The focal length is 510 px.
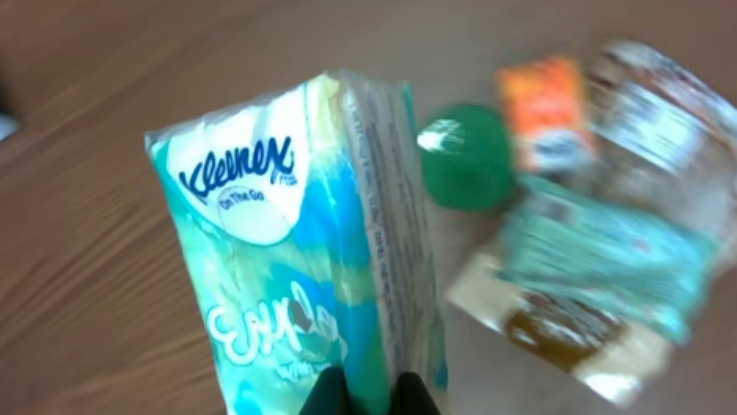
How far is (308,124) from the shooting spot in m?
0.080

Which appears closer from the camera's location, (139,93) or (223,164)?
(223,164)

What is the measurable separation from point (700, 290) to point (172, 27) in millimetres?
466

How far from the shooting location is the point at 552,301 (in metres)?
0.360

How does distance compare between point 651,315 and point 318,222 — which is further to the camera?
point 651,315

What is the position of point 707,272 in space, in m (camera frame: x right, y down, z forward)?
(0.247, 0.047, 0.360)

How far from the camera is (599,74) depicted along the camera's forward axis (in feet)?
1.172

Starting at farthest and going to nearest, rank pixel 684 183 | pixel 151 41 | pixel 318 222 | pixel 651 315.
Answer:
pixel 151 41
pixel 684 183
pixel 651 315
pixel 318 222

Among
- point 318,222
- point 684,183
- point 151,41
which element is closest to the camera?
point 318,222

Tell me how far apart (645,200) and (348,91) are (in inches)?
13.22

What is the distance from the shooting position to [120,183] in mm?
452

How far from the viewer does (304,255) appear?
86 mm

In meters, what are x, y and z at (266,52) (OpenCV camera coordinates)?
(-0.083, -0.127, 0.420)

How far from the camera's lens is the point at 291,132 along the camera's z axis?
0.081 m

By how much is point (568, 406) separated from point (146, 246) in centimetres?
37.2

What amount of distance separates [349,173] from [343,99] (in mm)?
12

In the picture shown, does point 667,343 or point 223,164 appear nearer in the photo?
point 223,164

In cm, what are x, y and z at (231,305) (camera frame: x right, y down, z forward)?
(-2.6, 1.9, 9.7)

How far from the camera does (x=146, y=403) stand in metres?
0.456

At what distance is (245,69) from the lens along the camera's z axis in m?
0.424

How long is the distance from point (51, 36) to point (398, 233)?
1.603 ft

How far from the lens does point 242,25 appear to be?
0.423 metres

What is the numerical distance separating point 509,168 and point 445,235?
0.105 m
